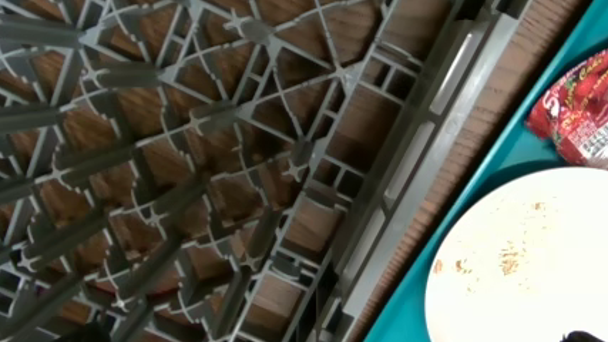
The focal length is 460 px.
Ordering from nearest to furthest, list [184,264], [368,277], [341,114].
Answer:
[368,277] < [341,114] < [184,264]

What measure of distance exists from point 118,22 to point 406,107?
18.7 cm

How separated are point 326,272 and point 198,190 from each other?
101mm

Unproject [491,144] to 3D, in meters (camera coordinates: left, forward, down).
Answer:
(-0.129, 0.308, -0.018)

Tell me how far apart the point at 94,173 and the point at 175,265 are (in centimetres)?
8.2

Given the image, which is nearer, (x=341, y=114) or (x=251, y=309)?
(x=341, y=114)

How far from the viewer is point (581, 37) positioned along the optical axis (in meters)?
0.282

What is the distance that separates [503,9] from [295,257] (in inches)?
8.14

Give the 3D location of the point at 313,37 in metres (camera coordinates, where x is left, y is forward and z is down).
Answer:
(-0.007, 0.299, -0.085)

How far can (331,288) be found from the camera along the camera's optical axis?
0.269m

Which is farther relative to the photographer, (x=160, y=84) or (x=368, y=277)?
(x=160, y=84)

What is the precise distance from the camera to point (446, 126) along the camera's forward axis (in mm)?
210

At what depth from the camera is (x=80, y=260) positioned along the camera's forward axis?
0.337m

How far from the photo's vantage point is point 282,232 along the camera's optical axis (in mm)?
319

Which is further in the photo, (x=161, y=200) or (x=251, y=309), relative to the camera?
(x=251, y=309)

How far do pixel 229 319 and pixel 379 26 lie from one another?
0.221m

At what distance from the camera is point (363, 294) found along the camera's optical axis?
0.758 ft

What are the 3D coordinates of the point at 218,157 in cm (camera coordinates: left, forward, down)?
(5.7, 31.8, -0.9)

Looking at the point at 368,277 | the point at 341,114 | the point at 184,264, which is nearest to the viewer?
the point at 368,277

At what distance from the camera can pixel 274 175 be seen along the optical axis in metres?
0.316

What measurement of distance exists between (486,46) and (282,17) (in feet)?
0.467

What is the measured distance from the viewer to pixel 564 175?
29.3 centimetres

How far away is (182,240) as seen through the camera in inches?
12.98
